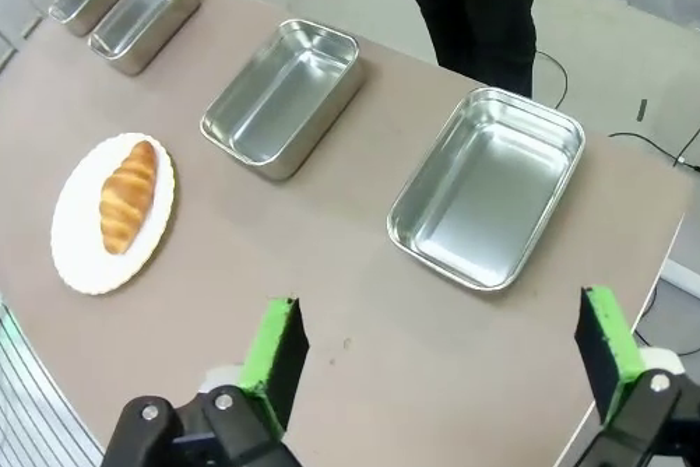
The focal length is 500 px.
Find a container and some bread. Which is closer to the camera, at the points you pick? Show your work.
Container: at (294, 88), depth: about 60.6 cm
Bread: at (126, 197), depth: about 53.4 cm
Comparison: 53.4 < 60.6
Answer: bread
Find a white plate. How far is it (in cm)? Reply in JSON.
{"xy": [88, 270], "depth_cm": 53.4}
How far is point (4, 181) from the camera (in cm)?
66.5
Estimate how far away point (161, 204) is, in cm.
55.4
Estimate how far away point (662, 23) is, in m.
1.637
